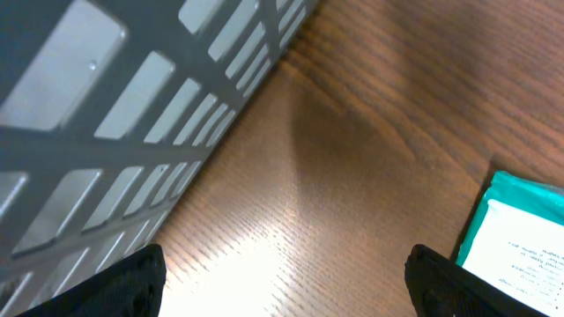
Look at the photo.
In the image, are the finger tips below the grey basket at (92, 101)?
yes
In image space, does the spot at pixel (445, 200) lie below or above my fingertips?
above
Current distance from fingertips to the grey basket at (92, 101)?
about 7.4 cm
